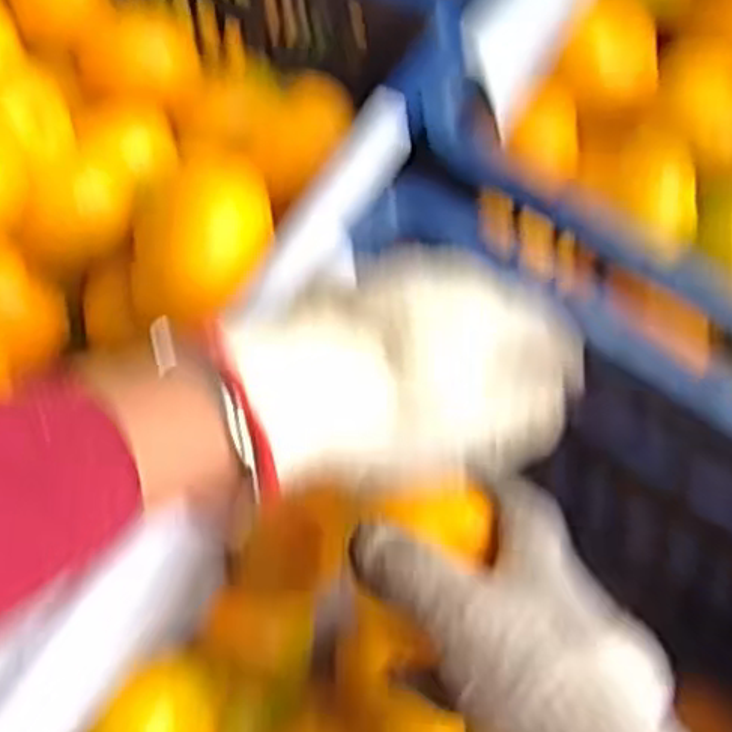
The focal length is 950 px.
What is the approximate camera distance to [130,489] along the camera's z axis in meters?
0.265

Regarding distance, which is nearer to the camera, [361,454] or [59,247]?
[361,454]

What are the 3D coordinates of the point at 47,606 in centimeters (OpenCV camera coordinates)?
(-10.7, 7.9, 32.1)

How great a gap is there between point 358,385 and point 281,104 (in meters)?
0.241

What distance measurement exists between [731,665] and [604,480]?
0.132 metres

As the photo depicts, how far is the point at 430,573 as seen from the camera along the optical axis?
0.377 metres

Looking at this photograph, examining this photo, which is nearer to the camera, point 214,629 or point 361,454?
point 361,454

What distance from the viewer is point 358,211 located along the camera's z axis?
1.358 feet

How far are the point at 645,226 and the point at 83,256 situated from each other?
29.6cm

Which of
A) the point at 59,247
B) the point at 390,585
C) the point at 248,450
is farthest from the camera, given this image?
the point at 59,247

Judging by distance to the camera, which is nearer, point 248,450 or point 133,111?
point 248,450

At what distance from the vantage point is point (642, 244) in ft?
1.744

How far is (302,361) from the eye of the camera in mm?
315

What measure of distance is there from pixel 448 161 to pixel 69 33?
0.770ft

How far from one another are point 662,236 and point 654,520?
14.4 centimetres

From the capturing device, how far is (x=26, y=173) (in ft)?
1.454

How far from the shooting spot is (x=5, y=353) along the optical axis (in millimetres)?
459

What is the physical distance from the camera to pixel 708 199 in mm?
545

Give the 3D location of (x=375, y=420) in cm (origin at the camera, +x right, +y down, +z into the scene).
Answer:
(0.1, 1.6, 31.7)

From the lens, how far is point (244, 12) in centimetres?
59.4

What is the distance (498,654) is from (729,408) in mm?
151

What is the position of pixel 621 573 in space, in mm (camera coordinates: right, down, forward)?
(126, 102, 556)

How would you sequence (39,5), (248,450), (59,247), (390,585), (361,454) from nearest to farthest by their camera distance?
(248,450), (361,454), (390,585), (59,247), (39,5)
